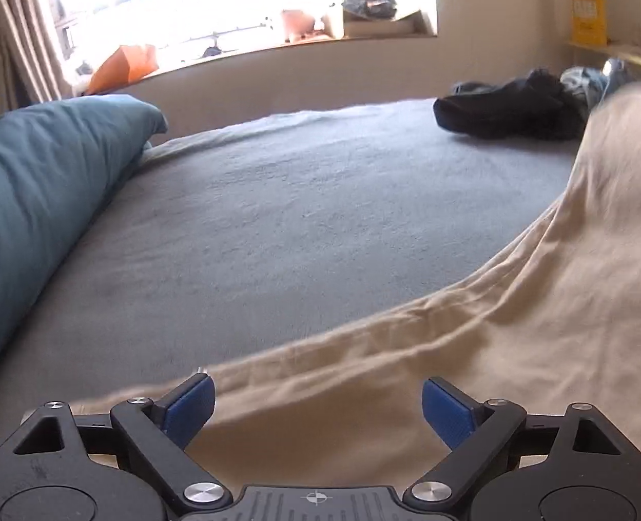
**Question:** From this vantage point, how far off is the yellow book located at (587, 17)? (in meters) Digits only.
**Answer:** 1.198

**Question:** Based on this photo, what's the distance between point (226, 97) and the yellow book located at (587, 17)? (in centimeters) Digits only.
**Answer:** 167.7

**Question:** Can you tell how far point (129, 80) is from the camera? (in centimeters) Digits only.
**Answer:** 121.8

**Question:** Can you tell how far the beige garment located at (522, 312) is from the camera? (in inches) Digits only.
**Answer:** 7.5

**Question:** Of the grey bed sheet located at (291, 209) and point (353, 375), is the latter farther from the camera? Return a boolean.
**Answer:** false

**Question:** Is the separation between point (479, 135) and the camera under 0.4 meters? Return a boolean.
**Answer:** false

